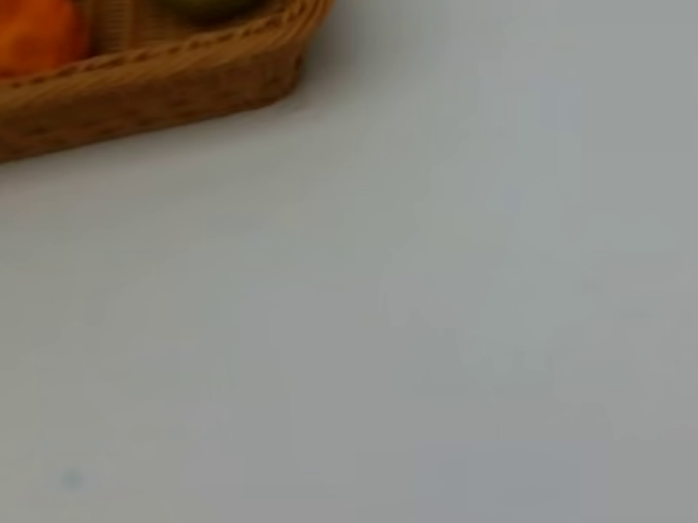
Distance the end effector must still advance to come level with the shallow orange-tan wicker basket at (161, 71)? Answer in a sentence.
The axial distance from the jaws to the shallow orange-tan wicker basket at (161, 71) is 379 mm.
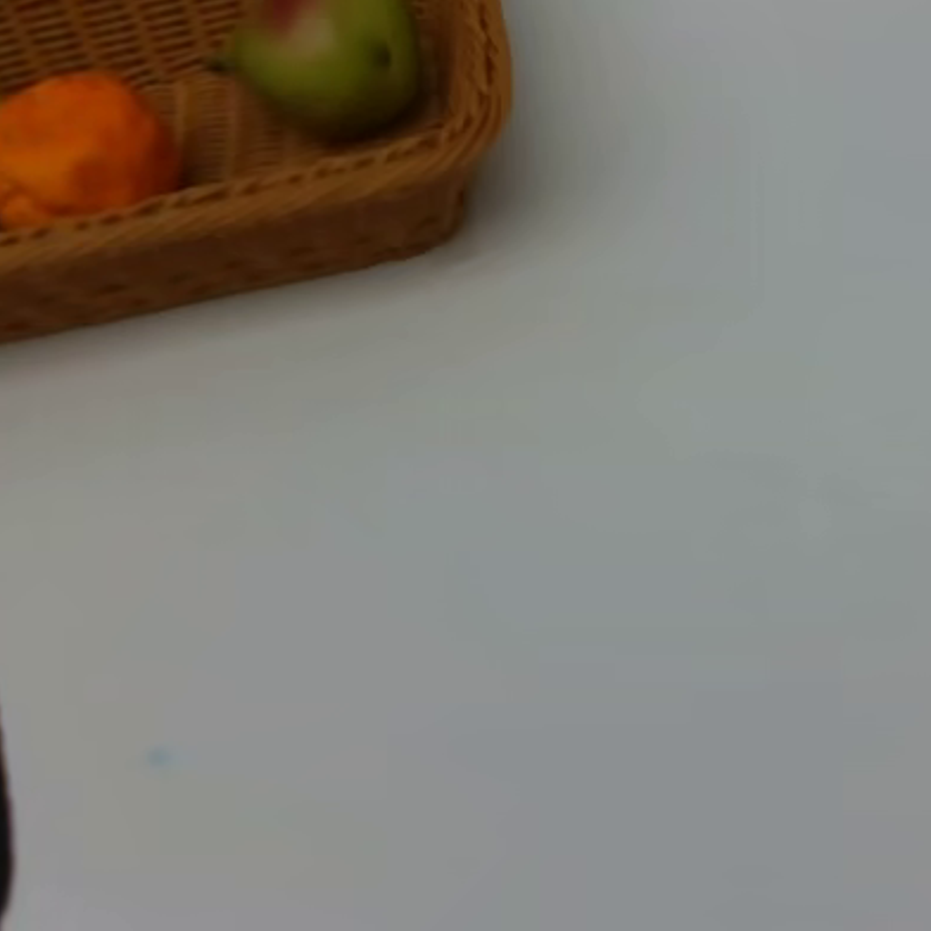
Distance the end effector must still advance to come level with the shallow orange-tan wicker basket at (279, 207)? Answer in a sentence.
The axial distance from the jaws to the shallow orange-tan wicker basket at (279, 207) is 379 mm.
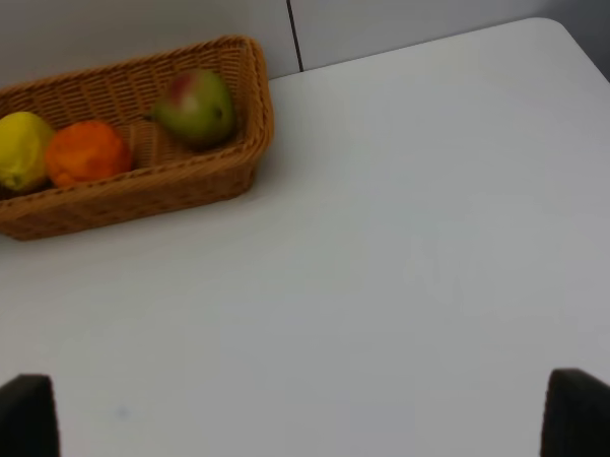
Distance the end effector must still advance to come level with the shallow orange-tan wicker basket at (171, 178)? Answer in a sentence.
The axial distance from the jaws to the shallow orange-tan wicker basket at (171, 178) is 379 mm.
